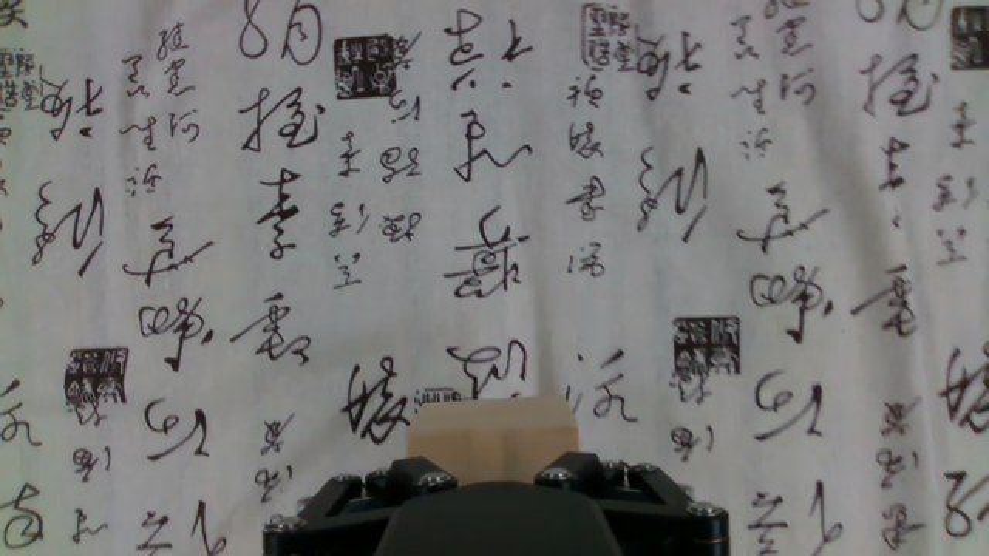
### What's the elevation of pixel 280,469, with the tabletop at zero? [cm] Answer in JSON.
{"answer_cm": 0.0}

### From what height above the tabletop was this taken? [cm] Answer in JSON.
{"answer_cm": 34.1}

